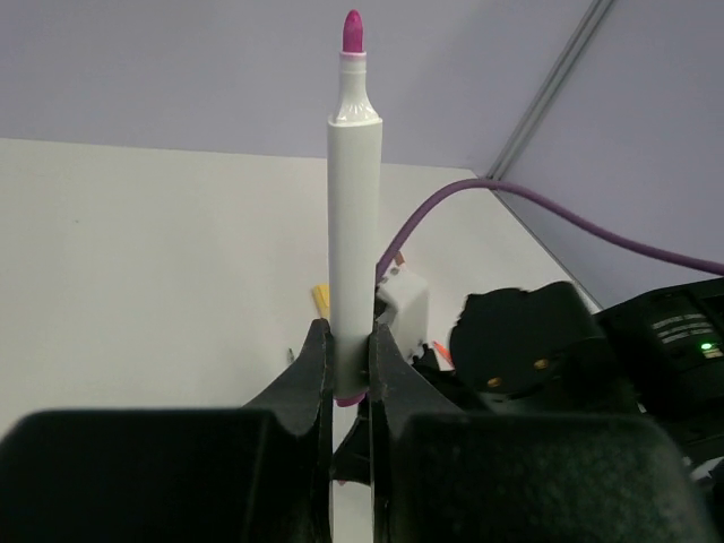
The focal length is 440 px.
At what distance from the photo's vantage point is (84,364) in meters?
0.435

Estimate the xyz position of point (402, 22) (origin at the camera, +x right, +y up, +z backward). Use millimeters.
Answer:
(65, 429, -740)

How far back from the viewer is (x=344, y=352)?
125 mm

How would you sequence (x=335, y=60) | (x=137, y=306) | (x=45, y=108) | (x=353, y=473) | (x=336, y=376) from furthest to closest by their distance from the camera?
(x=335, y=60)
(x=45, y=108)
(x=137, y=306)
(x=353, y=473)
(x=336, y=376)

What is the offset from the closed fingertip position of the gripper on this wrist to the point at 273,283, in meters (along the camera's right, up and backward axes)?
(-0.121, 0.009, -0.449)

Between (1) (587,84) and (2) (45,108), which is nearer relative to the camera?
(2) (45,108)

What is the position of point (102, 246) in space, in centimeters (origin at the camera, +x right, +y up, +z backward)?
(-32.5, 3.7, -54.4)

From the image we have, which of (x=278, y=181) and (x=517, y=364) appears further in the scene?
(x=278, y=181)

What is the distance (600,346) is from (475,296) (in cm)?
6.0

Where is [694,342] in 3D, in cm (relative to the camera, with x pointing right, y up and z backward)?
(16.0, -3.2, -21.1)

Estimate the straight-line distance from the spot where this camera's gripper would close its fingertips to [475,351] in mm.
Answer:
78

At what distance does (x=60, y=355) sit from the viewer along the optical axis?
433 mm

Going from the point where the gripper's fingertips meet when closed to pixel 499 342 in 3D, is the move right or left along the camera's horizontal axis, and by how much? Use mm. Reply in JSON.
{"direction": "right", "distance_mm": 64}

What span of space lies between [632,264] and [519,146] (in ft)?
1.269

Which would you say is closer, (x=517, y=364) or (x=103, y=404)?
(x=517, y=364)

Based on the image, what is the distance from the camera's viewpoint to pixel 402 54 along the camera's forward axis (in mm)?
785

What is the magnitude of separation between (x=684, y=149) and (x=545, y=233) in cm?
31.8

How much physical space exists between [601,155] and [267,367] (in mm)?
807

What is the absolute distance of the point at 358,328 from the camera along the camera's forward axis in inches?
4.78

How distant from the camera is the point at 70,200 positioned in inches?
22.79

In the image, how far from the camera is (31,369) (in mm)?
415

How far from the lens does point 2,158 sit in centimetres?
59.1

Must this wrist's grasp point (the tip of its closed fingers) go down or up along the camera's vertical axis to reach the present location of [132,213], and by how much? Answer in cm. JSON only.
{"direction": "up", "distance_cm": 10.5}

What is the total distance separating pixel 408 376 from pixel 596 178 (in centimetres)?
97.8

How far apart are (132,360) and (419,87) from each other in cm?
69.6

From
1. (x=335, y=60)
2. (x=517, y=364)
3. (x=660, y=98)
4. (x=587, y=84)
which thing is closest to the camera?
(x=517, y=364)

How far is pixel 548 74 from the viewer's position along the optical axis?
96.2cm
